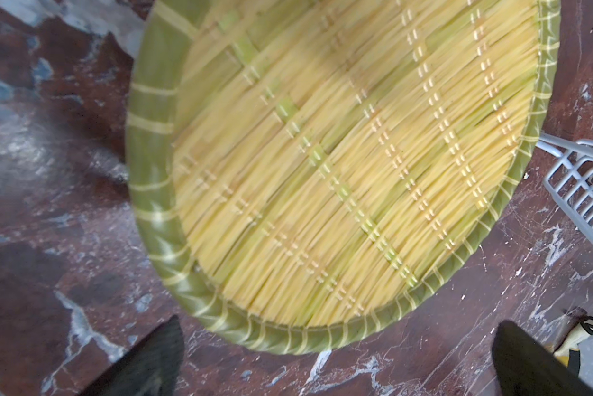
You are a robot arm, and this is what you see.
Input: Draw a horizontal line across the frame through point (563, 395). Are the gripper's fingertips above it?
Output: Yes.
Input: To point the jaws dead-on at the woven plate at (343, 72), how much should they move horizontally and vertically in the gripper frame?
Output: It's 0.2 cm to the right and 6.2 cm up.
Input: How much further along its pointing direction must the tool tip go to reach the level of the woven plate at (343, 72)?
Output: 5.3 cm or so.
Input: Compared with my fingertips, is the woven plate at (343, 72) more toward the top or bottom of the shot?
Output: The woven plate at (343, 72) is nearer the top of the shot than the fingertips.
